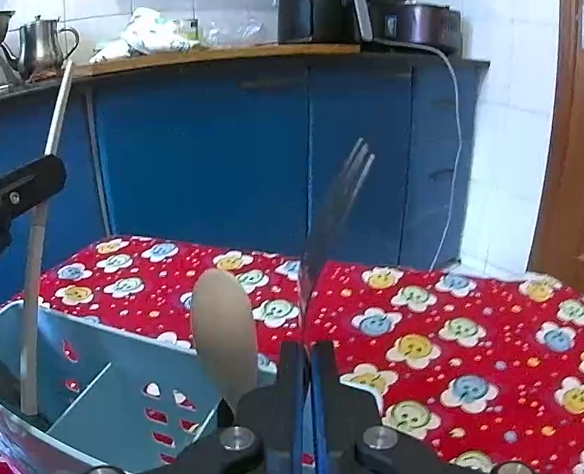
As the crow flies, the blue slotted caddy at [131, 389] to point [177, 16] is one hundred twenty-three centimetres.
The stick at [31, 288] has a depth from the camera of eighteen centimetres.
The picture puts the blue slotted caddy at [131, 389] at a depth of nineteen centimetres.
